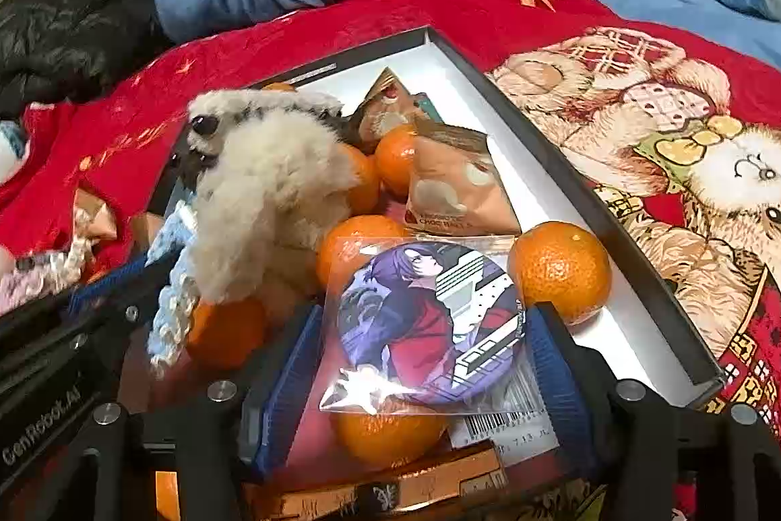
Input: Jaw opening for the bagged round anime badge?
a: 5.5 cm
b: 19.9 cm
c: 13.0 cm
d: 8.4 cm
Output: a
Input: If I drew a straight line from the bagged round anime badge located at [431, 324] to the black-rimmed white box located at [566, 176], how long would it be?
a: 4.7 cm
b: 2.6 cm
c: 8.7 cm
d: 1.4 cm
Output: c
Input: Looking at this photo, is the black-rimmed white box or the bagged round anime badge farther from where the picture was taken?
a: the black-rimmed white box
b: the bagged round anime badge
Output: a
